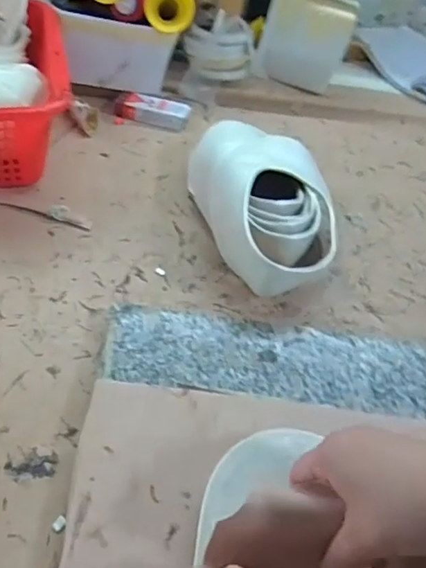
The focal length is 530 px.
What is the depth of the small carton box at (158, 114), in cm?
76.6
